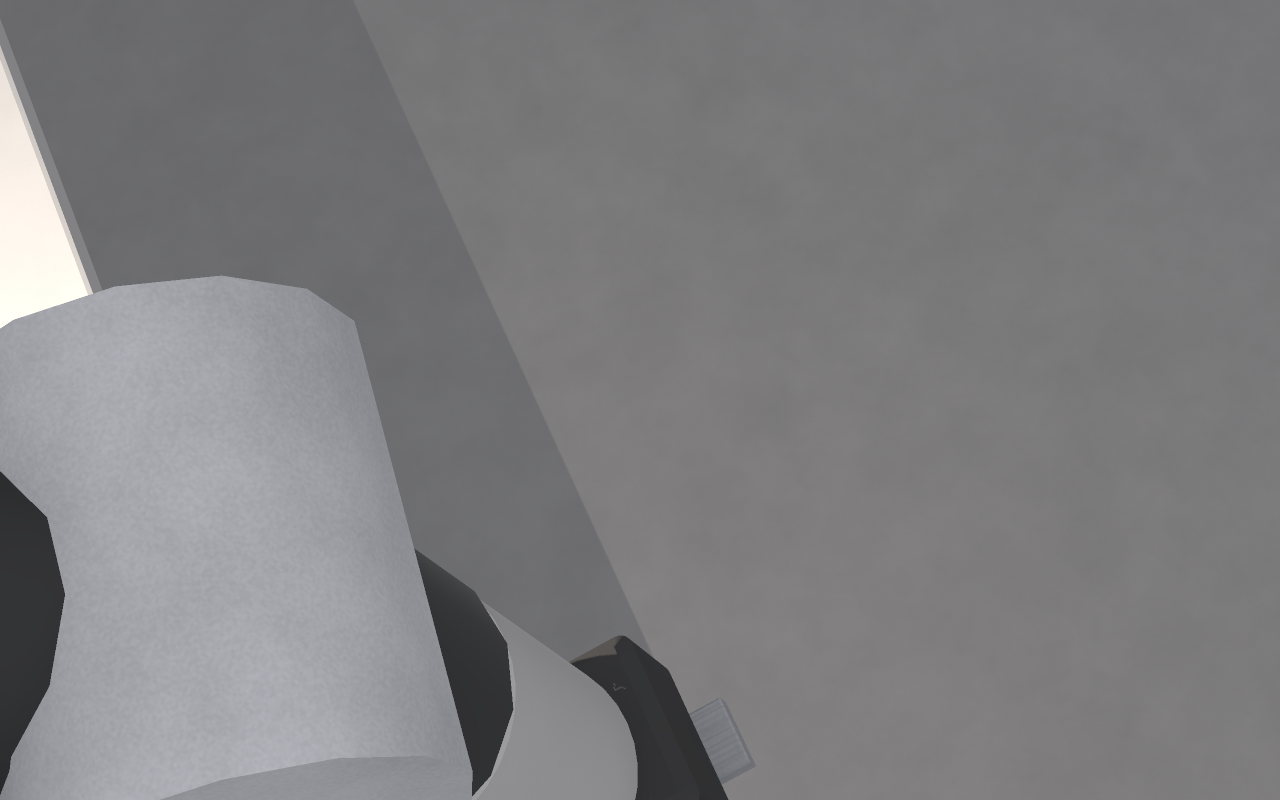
Tell me the distance from the viewpoint to pixel x=150, y=700. I need it in millimetres. Just the number.
324
Tell me the distance from the viewpoint to pixel x=98, y=185. I need it in millimetres. Just the number.
1831
Tell me the distance from the viewpoint to pixel x=395, y=735. I need it in millimetres. Just the number.
334
How far away does pixel x=445, y=777 sit from the point where this was shot (millimetres)? Just the number.
350
Is pixel x=452, y=646 nearer than 500mm to the camera or not? Yes or no?
Yes.
Could you estimate how far pixel x=407, y=482 is from the camera (millimetres)? Just the number.
1700
Estimate depth: pixel x=590, y=352. I need it in millimetres. Just the number.
1719
